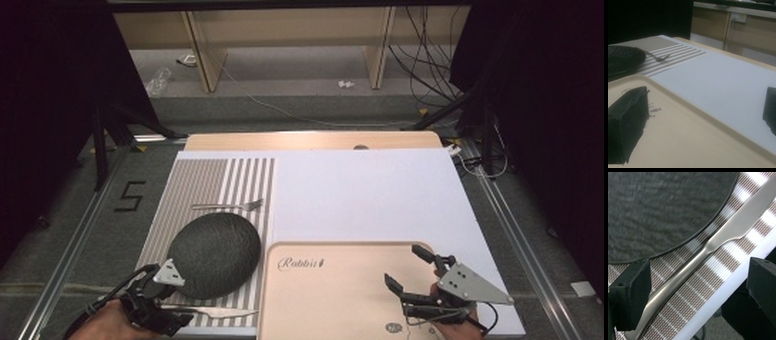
Input: In this picture, how far from the camera is the knife located at [720, 238]? Tell me briefly.
Output: Estimated at 0.145 meters.
Input: Find the distance between the point at [733, 218] and the camera. Answer in a sentence.
Output: That's 0.147 meters.
Input: Roughly how much farther back than the point at [632, 244] is the point at [756, 233]? Tell me briefly.
Output: Close to 0.021 meters.
Input: Which one is closer up, the point at [616, 312] or the point at [651, 210]? Answer in a sentence.
Output: The point at [616, 312] is closer to the camera.
